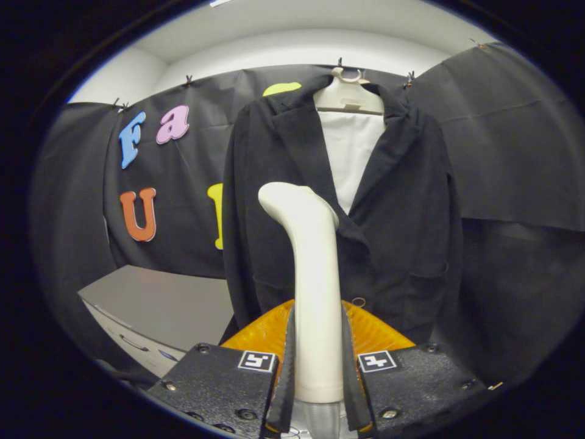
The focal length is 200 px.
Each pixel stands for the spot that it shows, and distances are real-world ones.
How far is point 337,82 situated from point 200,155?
66.0 centimetres

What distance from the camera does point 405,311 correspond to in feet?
0.876

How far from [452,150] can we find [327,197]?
582mm

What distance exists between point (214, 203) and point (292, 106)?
618 mm

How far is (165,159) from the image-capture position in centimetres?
74.2

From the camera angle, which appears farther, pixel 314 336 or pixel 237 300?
pixel 237 300

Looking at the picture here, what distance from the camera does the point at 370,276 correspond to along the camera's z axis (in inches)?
10.42

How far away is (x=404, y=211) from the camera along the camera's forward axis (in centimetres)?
27.2

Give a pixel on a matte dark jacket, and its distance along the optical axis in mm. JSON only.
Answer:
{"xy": [402, 219], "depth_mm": 272}

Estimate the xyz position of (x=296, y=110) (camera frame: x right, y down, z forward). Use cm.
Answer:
(-0.1, -19.5, 26.3)

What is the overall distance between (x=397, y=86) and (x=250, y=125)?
955mm

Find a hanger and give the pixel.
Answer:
[349,97]

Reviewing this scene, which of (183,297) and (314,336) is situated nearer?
(314,336)

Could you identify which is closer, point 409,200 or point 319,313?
point 319,313

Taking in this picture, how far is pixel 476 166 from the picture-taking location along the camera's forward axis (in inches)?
14.46

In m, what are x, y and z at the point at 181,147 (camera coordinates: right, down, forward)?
(-0.525, -0.370, 0.732)

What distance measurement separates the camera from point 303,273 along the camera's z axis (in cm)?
12.3

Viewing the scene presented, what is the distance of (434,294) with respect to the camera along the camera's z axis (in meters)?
0.263

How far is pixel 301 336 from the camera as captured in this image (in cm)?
9.4
